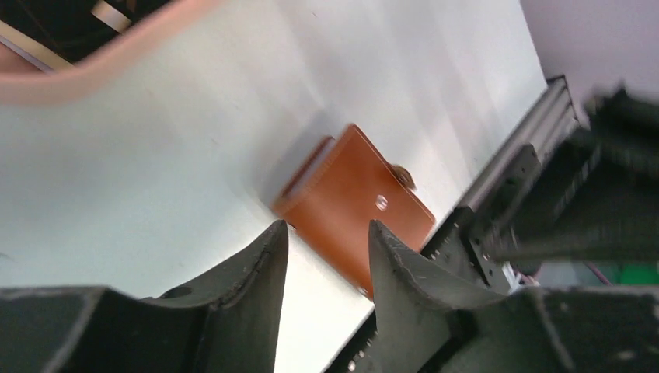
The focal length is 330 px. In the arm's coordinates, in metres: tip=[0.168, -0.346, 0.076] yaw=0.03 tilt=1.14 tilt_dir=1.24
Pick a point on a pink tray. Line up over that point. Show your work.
Pink tray: at (30, 87)
Going straight down, the gripper lands at: (259, 229)
Gap right in the image ≈ -0.109 m
Gap up in the image ≈ 0.059 m
Image right, in the arm's axes = (cos(yaw), sin(yaw)) = (cos(0.03), sin(0.03)) = (1.000, 0.030)
Image up, in the arm's axes = (-sin(yaw), cos(yaw)) = (-0.030, 1.000)
Move = gap right × image right + gap up × image up = -0.109 × (1.000, 0.030) + 0.059 × (-0.030, 1.000) = (-0.111, 0.056) m
Goal = tip + move = (0.168, -0.346) + (-0.111, 0.056) = (0.057, -0.290) m
Distance to move = √((-0.111)² + 0.056²) = 0.124 m
Lined up before the move (within 0.02 m)? 0.124 ≥ 0.02, so no
